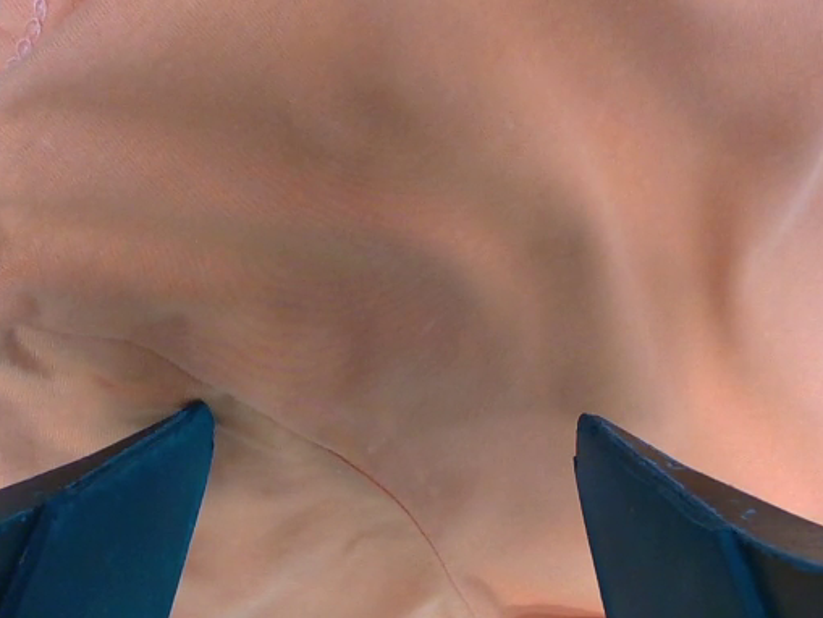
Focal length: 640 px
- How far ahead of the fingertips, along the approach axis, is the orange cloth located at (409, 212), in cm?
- 2.7 centimetres
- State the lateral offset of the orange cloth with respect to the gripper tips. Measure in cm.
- Right by 0.4 centimetres
